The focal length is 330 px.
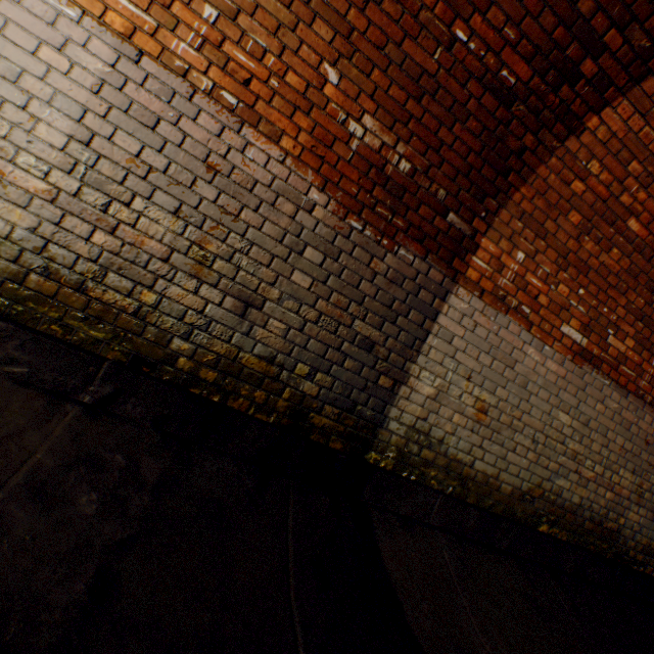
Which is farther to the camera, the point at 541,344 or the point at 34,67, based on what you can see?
the point at 541,344

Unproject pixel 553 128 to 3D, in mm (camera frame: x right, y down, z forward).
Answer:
(1779, -1562, 2570)

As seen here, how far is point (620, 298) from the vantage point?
3217 mm

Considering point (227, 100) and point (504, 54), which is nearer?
point (227, 100)

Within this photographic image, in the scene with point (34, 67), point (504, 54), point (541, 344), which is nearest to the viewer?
point (34, 67)

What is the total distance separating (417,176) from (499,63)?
37.4 inches

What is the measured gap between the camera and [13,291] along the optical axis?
174cm

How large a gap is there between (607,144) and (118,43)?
3546 millimetres

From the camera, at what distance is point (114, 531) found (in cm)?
133

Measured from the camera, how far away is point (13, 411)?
1.50m

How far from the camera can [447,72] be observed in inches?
91.8

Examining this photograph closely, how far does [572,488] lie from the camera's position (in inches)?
127

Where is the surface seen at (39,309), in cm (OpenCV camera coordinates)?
(-156, -10, 177)

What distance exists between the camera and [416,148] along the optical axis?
95.2 inches

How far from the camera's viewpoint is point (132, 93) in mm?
1863

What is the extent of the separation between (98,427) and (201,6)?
2.45m

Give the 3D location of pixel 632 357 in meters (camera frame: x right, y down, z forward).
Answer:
(3.16, 0.31, 3.38)

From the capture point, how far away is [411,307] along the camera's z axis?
8.30ft

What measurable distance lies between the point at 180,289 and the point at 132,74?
4.05ft

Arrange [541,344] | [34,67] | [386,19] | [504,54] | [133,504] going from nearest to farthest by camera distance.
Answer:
[133,504] → [34,67] → [386,19] → [504,54] → [541,344]

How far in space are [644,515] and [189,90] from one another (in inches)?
229

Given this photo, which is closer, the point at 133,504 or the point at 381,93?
the point at 133,504

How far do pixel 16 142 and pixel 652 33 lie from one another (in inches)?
160
